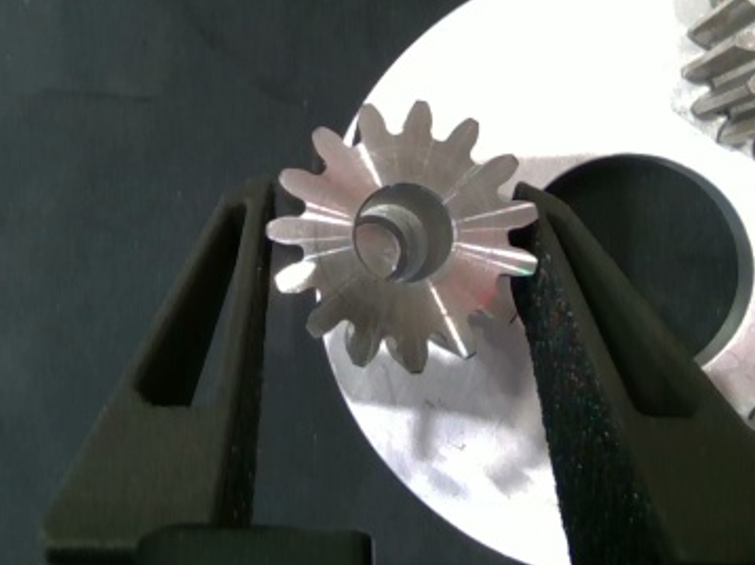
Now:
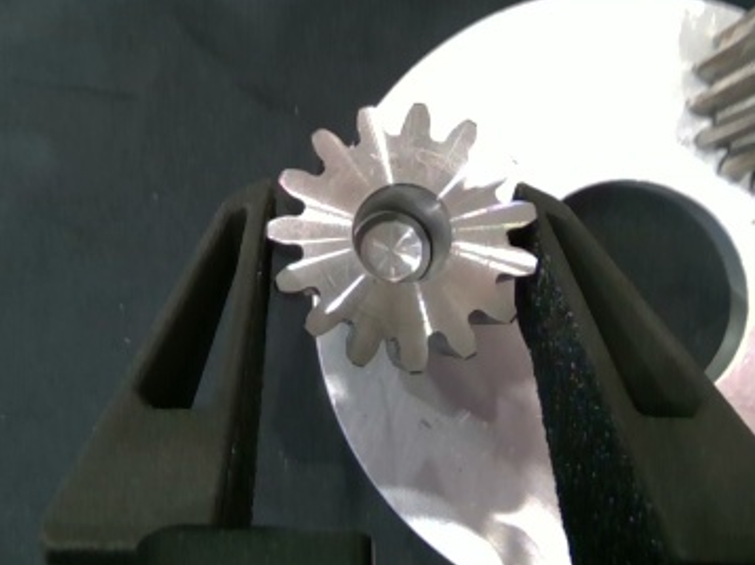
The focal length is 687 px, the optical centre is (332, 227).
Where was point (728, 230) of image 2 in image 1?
[730, 200]
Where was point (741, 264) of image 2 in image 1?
[745, 234]
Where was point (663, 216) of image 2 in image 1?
[666, 185]
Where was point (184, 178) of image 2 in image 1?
[202, 175]
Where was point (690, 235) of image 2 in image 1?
[695, 204]
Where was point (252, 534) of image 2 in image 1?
on the gripper
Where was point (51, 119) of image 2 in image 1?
[79, 127]
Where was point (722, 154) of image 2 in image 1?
[721, 122]
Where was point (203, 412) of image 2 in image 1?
on the gripper
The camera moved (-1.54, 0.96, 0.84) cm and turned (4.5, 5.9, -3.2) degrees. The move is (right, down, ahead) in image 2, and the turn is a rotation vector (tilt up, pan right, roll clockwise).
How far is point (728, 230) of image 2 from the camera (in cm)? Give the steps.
Match in image 1: (730, 200)
Lens distortion: small
Without the rotation = (730, 200) rotated by (-4.5, -5.9, 3.2) degrees = (640, 273)
Parallax in x = 640 − 728 = -88 px
Pixels from centre = 640 − 332 = 308 px
Depth = (focal length × move right − pixels from centre × move ahead) / parallax = (687 × (-1.54) − 308 × 0.84) / (-88) = (-1057.98 − 258.72) / (-88) = -1316.7 / (-88) = 15.0 cm
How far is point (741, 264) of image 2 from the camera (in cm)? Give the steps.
Match in image 1: (745, 234)
Lens distortion: small
Without the rotation = (745, 234) rotated by (-4.5, -5.9, 3.2) degrees = (653, 306)
Parallax in x = 653 − 741 = -88 px
Pixels from centre = 653 − 332 = 321 px
Depth = (focal length × move right − pixels from centre × move ahead) / parallax = (687 × (-1.54) − 321 × 0.84) / (-88) = (-1057.98 − 269.64) / (-88) = -1327.62 / (-88) = 15.1 cm
